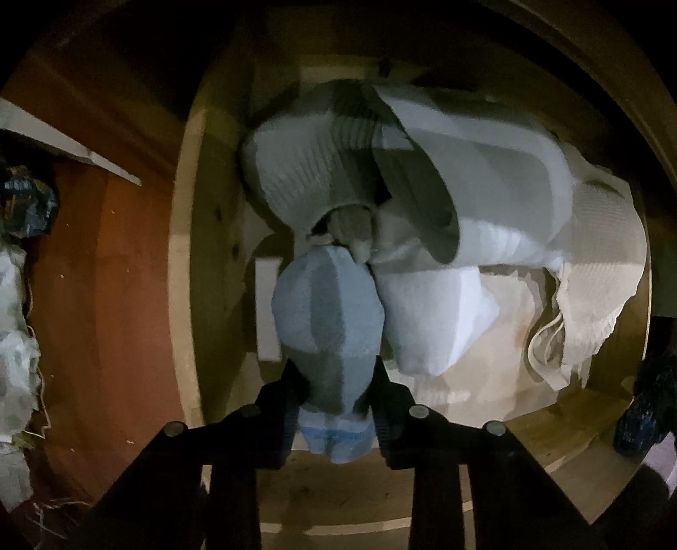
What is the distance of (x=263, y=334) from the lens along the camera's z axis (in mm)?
145

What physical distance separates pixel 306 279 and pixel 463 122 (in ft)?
0.299

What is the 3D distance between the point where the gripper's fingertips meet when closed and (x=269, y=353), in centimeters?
4.1

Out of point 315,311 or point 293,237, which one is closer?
point 315,311

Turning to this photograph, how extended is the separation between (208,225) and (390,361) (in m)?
0.123

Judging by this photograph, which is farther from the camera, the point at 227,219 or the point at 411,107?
the point at 227,219

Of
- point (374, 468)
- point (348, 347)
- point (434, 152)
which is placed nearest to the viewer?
point (434, 152)

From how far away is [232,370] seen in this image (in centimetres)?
11.9

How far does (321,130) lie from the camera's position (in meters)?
0.101

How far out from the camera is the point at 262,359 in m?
0.146

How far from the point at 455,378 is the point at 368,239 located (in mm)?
115

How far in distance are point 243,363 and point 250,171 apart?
0.102 m

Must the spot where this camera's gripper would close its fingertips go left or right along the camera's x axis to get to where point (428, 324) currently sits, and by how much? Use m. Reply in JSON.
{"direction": "right", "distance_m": 0.042}

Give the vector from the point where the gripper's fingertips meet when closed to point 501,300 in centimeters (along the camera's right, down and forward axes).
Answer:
(11.7, -2.8, 2.5)

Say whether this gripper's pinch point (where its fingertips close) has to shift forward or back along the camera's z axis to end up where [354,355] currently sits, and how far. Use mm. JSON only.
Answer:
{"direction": "back", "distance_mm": 29}

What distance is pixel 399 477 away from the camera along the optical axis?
12.7cm

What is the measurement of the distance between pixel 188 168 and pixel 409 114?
0.082m

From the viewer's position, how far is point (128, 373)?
0.346 meters

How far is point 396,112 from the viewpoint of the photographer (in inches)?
2.96

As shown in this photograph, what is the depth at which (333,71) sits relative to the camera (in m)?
0.136

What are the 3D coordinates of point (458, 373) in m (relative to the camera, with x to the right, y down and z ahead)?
(0.083, 0.055, 0.155)

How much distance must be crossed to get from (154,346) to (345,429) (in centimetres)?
39.7

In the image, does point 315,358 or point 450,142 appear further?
point 315,358

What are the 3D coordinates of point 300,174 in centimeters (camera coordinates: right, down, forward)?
(-1.5, -5.1, 10.6)

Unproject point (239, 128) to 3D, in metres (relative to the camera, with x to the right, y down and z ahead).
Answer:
(-0.051, -0.087, 0.113)

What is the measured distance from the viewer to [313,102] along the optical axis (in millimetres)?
101

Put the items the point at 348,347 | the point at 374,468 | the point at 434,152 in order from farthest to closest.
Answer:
the point at 374,468 > the point at 348,347 > the point at 434,152
